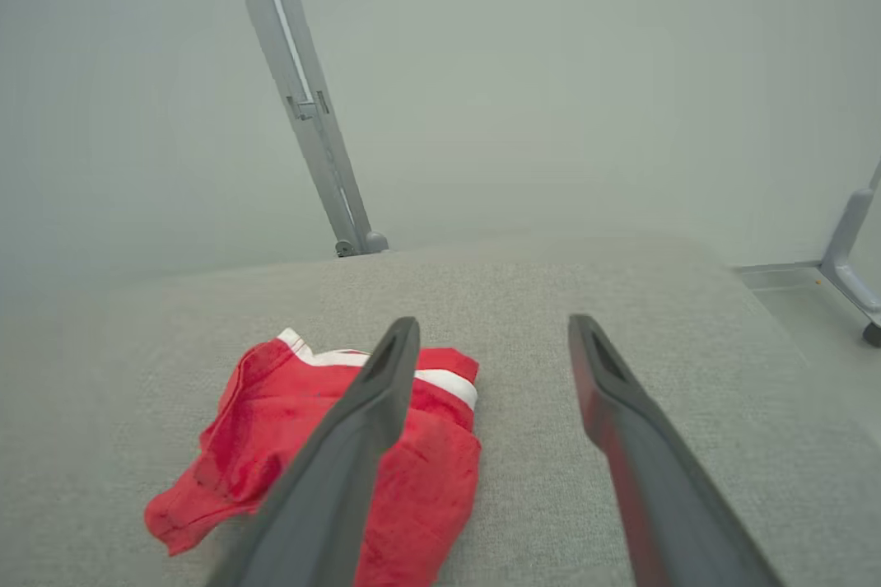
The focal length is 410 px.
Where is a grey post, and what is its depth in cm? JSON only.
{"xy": [278, 21], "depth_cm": 55.2}
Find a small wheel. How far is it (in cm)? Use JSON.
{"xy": [878, 336], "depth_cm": 73.8}
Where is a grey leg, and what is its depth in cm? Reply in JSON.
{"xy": [835, 266], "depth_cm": 84.3}
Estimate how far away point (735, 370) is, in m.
0.305
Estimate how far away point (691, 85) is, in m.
0.630
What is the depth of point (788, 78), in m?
0.627
